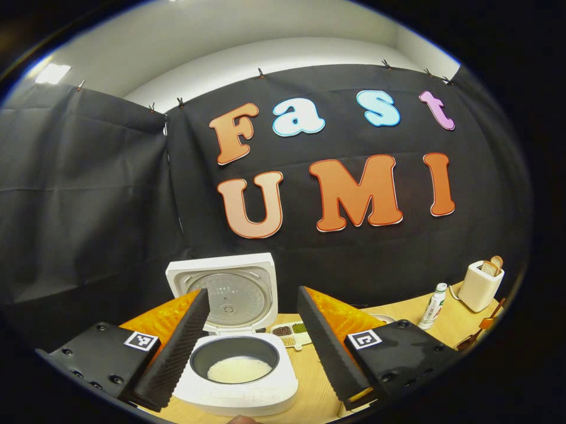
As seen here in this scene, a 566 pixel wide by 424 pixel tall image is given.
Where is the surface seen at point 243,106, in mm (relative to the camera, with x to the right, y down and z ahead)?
(-177, -623, 817)

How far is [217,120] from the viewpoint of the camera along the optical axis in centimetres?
85.7

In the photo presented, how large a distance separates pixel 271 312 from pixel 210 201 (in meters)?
0.71

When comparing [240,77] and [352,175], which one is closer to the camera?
[352,175]

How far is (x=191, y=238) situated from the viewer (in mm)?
941

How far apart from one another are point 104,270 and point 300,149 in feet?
3.16

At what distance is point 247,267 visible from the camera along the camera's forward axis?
34.6 centimetres

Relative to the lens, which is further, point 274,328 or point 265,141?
point 265,141

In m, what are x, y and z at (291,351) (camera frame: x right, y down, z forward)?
(0.055, 0.509, 0.450)

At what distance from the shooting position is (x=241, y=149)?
2.698 ft

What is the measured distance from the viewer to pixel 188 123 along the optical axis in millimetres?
912

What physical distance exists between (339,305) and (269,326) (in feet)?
2.17

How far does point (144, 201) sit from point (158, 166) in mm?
278

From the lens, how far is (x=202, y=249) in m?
0.93

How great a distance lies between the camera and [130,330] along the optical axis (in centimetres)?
5.3

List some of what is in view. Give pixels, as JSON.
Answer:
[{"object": "toaster", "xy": [481, 286]}, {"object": "white rice cooker", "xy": [239, 377]}]

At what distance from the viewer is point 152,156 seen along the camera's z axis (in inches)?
31.96

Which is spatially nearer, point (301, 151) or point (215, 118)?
point (301, 151)
